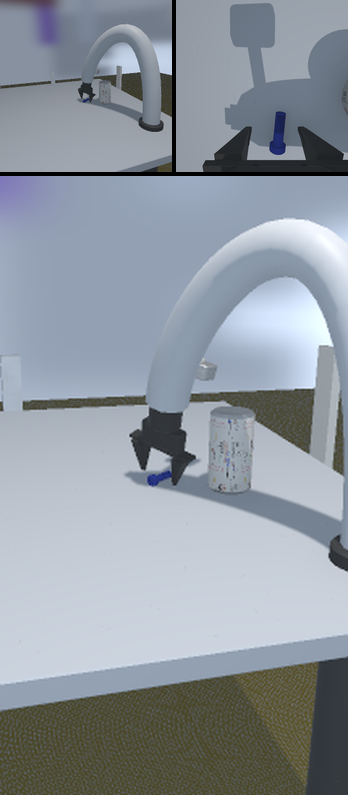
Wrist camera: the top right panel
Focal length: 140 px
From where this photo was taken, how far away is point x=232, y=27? 0.168 metres.
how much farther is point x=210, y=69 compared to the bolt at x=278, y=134 0.032 metres.
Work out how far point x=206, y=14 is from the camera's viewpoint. 0.175 metres.
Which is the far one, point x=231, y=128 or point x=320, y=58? Point x=231, y=128.
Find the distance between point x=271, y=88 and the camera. 0.162 metres.
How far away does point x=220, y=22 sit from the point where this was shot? 0.171 metres.
